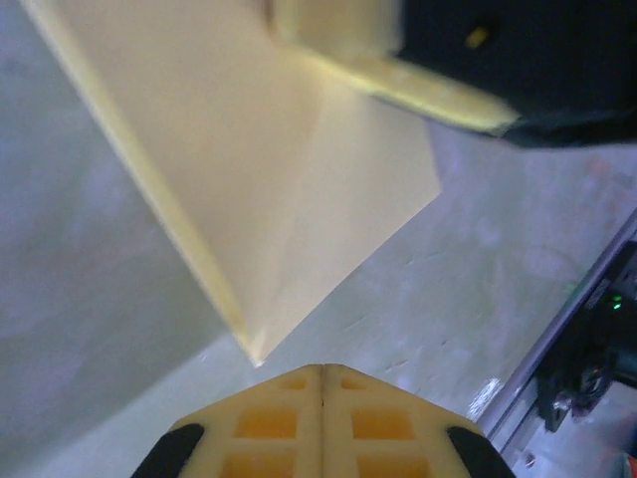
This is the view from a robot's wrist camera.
Q1. What's the length of the vector from the surface at (323, 342) to the surface at (60, 95)?
A1. 0.10 m

Q2. Distance of the surface at (584, 445) from the lens?
A2. 0.41 m

Q3. 0.04 m: is the surface at (486, 57) farther than that from the camera?
A3. Yes

Q4. From this vantage point, how far off is the surface at (466, 410)?
A4. 0.21 m

Q5. Okay, the surface at (323, 342) versus the surface at (543, 238): which one's closer to the camera?
A5. The surface at (323, 342)

Q6. Say whether the surface at (321, 148) is located less than 0.08 m from the camera that shot this.
A6. No

Q7. What distance separates the surface at (60, 95) from the camera?
A7. 0.08 m

Q8. Tell me how far it is between the surface at (486, 57) and the surface at (321, 148).
A8. 0.06 m

